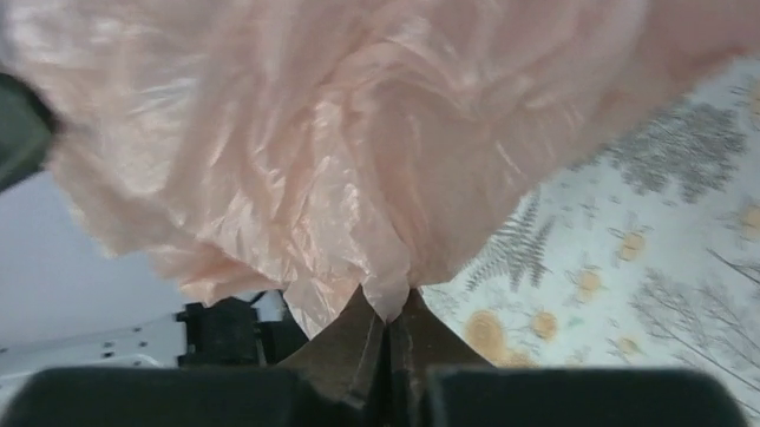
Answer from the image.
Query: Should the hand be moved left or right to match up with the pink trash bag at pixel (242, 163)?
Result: left
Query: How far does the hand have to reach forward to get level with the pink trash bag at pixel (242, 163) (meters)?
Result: approximately 0.012 m
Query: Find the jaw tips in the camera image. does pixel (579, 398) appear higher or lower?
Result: lower
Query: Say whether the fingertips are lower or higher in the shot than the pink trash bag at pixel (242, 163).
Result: lower
